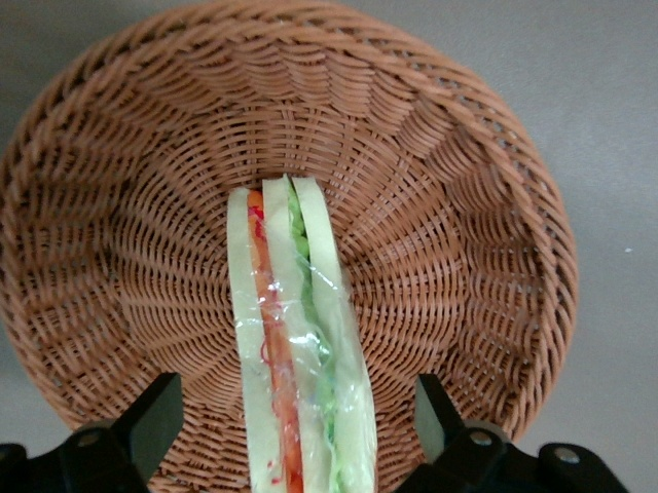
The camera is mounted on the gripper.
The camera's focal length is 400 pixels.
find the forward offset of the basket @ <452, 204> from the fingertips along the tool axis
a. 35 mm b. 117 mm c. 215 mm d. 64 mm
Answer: d. 64 mm
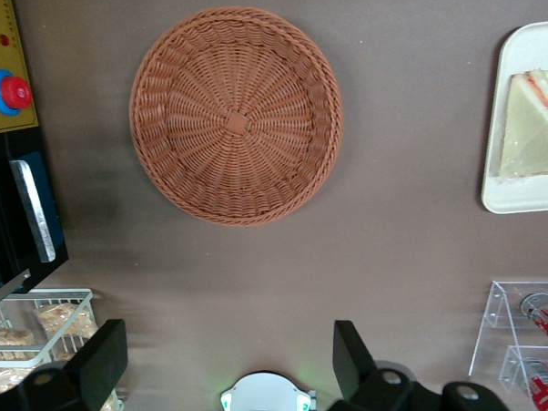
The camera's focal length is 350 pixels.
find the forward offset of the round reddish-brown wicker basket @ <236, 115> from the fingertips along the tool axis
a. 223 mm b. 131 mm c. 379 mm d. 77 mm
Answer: c. 379 mm
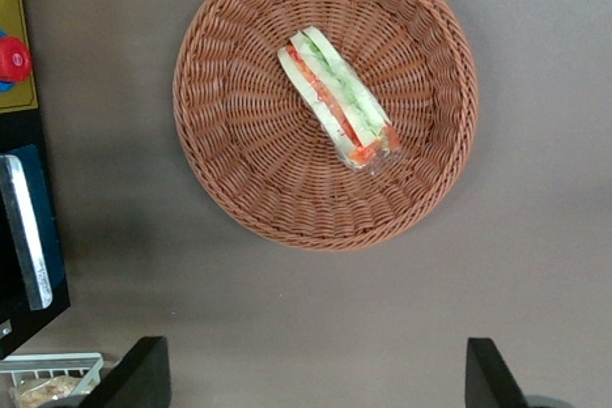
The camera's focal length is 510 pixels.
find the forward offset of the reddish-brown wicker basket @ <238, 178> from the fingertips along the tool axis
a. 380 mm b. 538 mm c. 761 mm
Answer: a. 380 mm
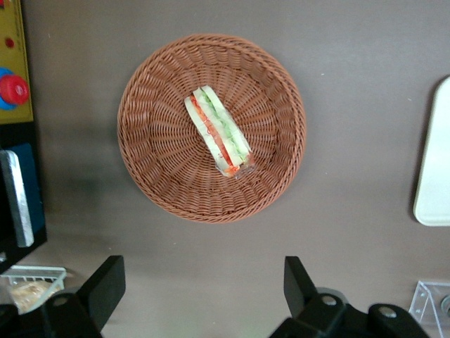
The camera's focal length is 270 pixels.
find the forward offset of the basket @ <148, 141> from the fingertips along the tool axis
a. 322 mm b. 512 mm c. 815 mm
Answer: a. 322 mm
